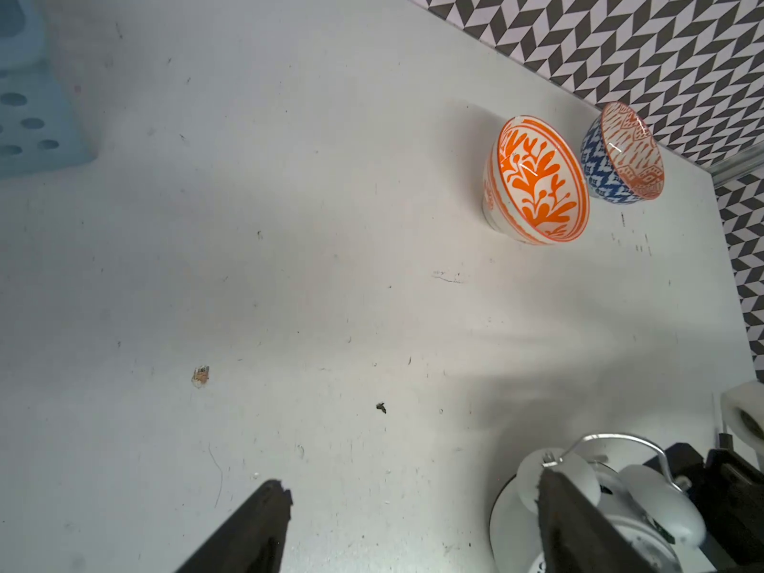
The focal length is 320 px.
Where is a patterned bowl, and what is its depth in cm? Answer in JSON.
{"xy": [535, 192], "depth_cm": 34.0}
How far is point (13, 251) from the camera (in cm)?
17.5
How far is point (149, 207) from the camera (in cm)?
20.8
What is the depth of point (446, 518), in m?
0.252
